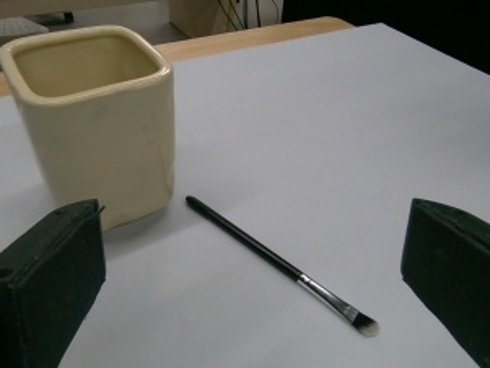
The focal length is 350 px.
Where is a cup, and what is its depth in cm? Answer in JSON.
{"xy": [90, 77], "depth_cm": 24.0}
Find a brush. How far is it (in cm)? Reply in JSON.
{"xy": [357, 318], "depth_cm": 21.3}
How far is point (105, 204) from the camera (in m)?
0.223
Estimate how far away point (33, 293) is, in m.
0.063
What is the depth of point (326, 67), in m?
0.452
